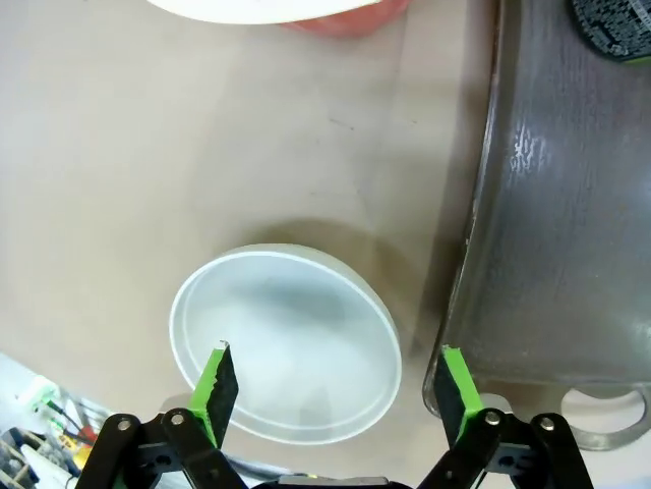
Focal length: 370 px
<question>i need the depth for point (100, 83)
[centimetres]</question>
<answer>17.1 cm</answer>
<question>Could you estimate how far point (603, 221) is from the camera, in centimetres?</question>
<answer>15.6 cm</answer>
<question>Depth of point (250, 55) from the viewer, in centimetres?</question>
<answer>15.7 cm</answer>
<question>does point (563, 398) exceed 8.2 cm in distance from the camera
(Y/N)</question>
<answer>Y</answer>
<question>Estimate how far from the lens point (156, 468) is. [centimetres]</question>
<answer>8.4 cm</answer>
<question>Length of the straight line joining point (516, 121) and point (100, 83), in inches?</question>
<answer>8.9 in</answer>
